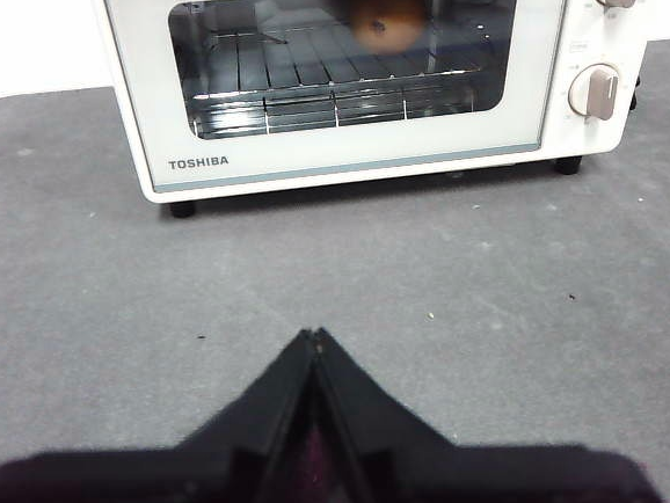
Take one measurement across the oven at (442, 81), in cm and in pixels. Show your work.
Physical size ≈ 36.0 cm
Edges: (115, 81), (635, 81)
Apparent size = 635 − 115 = 520 px
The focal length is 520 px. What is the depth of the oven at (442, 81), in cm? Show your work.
Distance from the camera = focal length × physical size ÷ apparent size = 520 × 36.0 ÷ 520 = 36.0 cm
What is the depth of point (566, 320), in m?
0.298
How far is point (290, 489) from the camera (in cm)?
9.3
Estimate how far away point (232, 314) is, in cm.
32.0
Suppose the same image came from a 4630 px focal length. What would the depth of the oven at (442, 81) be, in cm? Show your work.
Distance from the camera = focal length × physical size ÷ apparent size = 4630 × 36.0 ÷ 520 = 320.5 cm
